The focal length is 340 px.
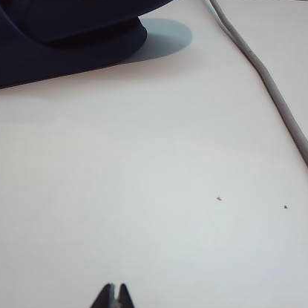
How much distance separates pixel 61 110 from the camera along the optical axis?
1.030 feet

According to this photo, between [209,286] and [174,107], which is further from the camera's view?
[174,107]

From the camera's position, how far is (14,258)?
20.2 centimetres

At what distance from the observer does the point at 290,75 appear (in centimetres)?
33.1

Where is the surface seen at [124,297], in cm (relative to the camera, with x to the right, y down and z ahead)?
(-1.6, 7.9, 18.4)

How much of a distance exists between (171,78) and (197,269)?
20.9 centimetres

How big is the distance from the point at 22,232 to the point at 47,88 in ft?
0.57

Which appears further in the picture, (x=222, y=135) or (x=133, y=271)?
(x=222, y=135)

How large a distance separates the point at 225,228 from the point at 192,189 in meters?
0.04

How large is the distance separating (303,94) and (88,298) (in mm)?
249

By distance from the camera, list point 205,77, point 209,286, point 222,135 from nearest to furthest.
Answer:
point 209,286 → point 222,135 → point 205,77

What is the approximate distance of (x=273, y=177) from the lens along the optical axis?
0.24 meters

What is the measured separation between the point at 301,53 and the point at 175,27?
156 millimetres

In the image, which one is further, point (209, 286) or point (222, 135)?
point (222, 135)

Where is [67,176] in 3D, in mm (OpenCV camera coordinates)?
(-65, 17, 251)

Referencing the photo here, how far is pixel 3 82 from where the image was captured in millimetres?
345

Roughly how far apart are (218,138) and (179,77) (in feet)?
0.33

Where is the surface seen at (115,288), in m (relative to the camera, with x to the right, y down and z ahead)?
(-0.021, 0.074, 0.185)

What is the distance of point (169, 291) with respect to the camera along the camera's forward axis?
18.3 cm

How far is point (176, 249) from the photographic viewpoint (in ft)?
0.66

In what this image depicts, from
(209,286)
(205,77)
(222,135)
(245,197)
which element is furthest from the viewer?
(205,77)

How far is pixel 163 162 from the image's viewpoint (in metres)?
0.26

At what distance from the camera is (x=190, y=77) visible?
1.128ft
